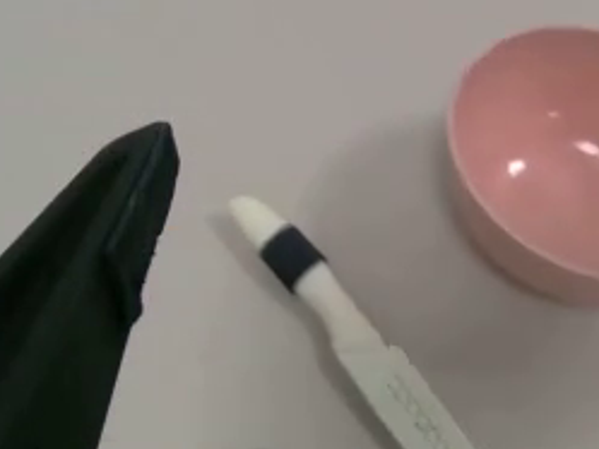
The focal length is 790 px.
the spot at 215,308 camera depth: 15 inches
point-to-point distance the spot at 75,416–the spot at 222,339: 11 inches
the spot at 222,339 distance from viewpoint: 15 inches
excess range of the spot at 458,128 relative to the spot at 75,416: 11 inches
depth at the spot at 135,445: 14 inches
